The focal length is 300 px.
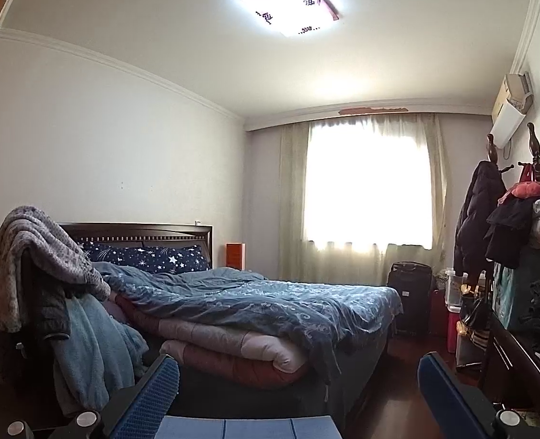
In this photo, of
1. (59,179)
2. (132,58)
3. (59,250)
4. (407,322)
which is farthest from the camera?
(407,322)

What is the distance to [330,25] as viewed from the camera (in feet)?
6.099

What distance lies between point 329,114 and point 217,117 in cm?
138.0

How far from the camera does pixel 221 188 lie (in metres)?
3.603

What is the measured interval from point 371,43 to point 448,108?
137.9 cm

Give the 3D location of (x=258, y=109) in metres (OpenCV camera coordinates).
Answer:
(-0.178, -1.468, 3.712)

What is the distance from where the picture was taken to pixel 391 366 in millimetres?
1879

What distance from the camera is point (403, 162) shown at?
9.952 ft

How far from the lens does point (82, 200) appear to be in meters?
2.037

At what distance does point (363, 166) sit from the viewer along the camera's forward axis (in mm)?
3254

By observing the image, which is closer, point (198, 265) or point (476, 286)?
point (476, 286)

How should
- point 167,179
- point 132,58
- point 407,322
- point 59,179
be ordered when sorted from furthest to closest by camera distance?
point 167,179, point 407,322, point 132,58, point 59,179

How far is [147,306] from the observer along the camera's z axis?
1.072 m

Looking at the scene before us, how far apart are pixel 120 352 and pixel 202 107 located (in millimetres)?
3116

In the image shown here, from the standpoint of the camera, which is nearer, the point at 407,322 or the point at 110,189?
the point at 110,189

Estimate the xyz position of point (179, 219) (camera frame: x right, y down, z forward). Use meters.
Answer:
(-0.954, -0.019, 3.003)

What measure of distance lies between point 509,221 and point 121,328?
1.452 m

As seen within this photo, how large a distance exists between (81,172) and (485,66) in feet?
11.497

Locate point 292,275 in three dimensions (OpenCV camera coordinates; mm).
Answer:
(281, 685, 3554)

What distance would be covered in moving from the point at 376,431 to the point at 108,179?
266.5 cm

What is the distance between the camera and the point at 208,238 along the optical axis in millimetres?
3319

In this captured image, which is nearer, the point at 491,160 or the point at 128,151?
the point at 491,160

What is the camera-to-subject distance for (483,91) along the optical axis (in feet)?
7.338
